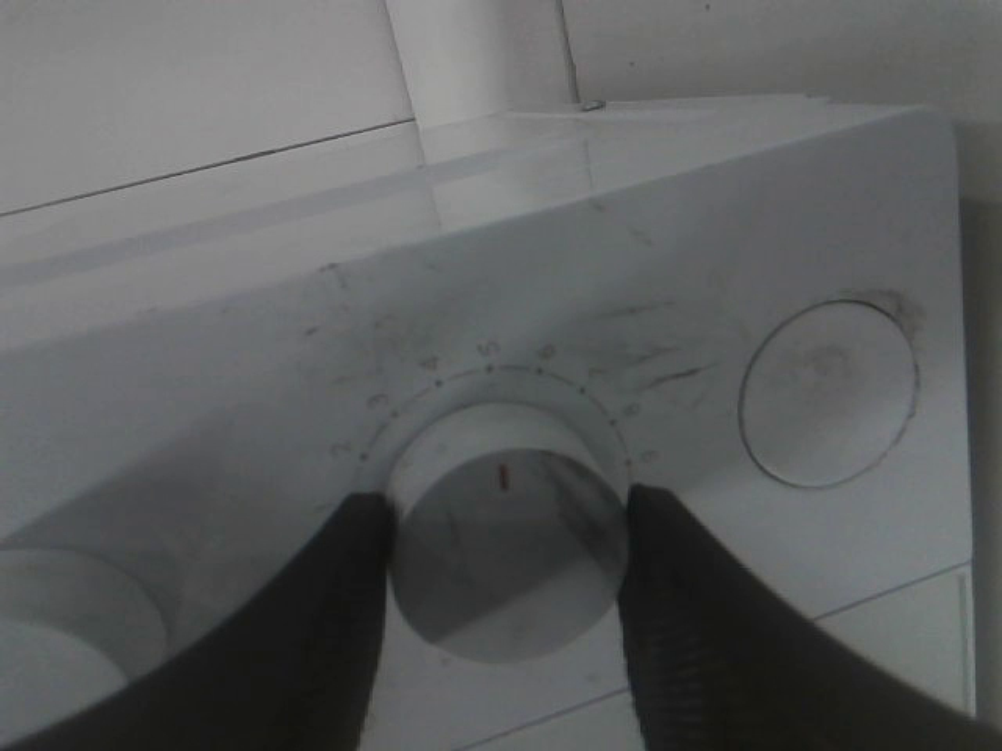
Which way must the round white dial move to reach the round button, left or right? right
Is the round button wider than 20 mm across? (Y/N) Y
